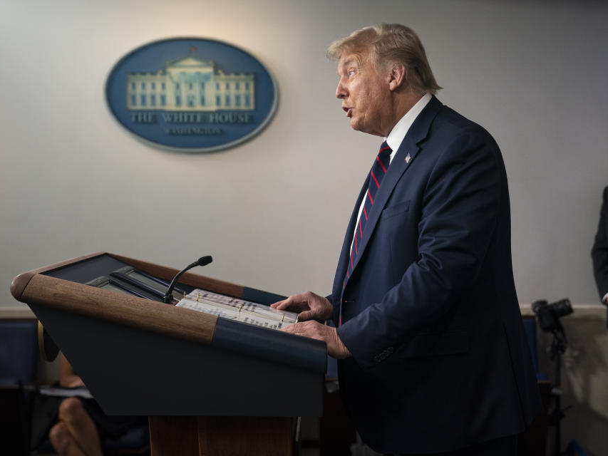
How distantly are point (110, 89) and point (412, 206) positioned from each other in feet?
7.93

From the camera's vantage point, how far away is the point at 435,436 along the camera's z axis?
1.23 meters

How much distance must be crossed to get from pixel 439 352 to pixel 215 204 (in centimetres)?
213

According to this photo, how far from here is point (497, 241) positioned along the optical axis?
128 centimetres

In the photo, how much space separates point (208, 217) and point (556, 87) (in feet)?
7.42

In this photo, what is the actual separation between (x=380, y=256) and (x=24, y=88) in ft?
8.85

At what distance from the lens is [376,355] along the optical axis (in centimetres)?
114

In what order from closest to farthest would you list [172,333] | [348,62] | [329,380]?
[172,333] → [348,62] → [329,380]

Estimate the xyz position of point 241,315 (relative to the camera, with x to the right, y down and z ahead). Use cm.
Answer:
(-15, 21, 124)

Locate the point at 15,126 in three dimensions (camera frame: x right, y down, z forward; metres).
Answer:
(-1.69, -0.59, 3.07)

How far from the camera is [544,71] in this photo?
3.22m

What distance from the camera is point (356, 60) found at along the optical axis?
1461 mm

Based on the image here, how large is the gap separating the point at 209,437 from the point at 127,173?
91.1 inches

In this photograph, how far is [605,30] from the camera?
10.6ft

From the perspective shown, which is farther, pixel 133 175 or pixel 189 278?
pixel 133 175

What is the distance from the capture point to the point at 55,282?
3.34 ft

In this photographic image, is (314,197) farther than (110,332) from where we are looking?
Yes

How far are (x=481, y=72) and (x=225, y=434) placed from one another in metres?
2.80

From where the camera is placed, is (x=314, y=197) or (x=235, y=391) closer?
(x=235, y=391)

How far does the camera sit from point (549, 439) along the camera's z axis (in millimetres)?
3267

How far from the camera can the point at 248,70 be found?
3098 millimetres

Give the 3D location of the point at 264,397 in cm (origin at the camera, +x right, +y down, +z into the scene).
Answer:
(-8, 32, 100)

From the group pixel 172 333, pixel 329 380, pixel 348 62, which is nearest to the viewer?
pixel 172 333
